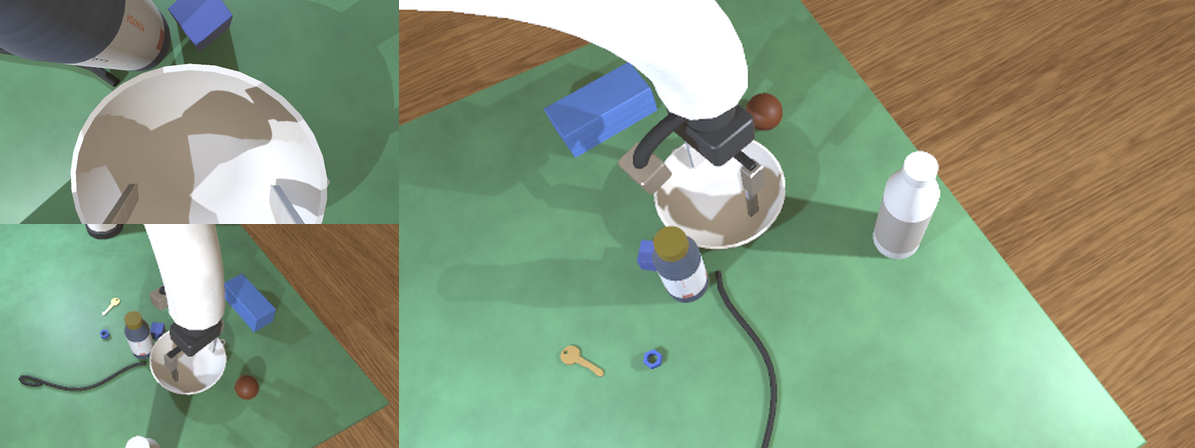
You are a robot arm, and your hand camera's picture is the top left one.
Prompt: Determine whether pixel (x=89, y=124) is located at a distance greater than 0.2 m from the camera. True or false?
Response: False

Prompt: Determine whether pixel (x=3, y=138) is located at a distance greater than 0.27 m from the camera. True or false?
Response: False

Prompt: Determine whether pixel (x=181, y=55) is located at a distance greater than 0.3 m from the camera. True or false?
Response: False

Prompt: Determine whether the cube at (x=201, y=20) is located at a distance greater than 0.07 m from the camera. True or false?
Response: True

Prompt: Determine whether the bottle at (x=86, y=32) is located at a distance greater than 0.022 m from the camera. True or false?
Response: True

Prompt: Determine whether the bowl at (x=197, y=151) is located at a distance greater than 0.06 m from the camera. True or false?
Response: True

